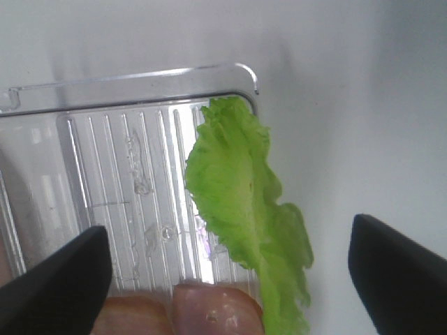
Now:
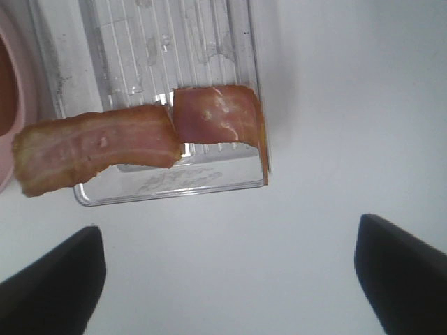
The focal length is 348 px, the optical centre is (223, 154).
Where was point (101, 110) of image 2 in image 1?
hidden
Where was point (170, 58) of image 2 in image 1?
[172, 249]
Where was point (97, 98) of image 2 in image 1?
hidden
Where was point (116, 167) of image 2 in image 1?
out of view
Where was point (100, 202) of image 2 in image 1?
out of view
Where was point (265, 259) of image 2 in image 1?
out of view
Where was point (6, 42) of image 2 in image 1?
out of view
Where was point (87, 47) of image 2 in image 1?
[77, 226]
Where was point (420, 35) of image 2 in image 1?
out of view
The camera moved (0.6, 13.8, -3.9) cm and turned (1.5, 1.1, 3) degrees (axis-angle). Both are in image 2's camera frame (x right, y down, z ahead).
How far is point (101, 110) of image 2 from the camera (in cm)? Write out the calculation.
In image 1: hidden, so can't triangulate
Depth ≈ 27.4 cm
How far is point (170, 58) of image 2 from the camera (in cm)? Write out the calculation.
In image 1: (172, 249)
Lens distortion: small
Corrected for the turn = (172, 249) rotated by (-1.5, -1.1, -3) degrees = (170, 262)
Parallax in y = 262 − 58 = 204 px
Pixels from centre = 262 − 154 = 108 px
Depth = (focal length × move down − pixels from centre × move ahead) ÷ parallax = (348 × 13.8 − 108 × (-3.9)) ÷ 204 = (4802.4 − (-421.2)) ÷ 204 = 5223.6 ÷ 204 = 25.6 cm
